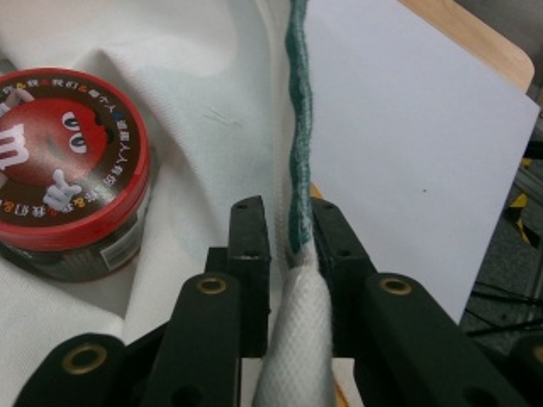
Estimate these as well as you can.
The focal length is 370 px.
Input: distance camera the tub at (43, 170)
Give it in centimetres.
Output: Somewhere near 11.1 cm.
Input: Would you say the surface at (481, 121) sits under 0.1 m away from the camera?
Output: no
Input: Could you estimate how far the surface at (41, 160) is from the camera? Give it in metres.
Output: Approximately 0.112 m.
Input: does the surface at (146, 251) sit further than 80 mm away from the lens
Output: yes
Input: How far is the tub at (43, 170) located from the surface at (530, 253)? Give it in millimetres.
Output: It's about 1261 mm.
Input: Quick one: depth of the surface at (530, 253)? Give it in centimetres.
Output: It's 107.5 cm away.
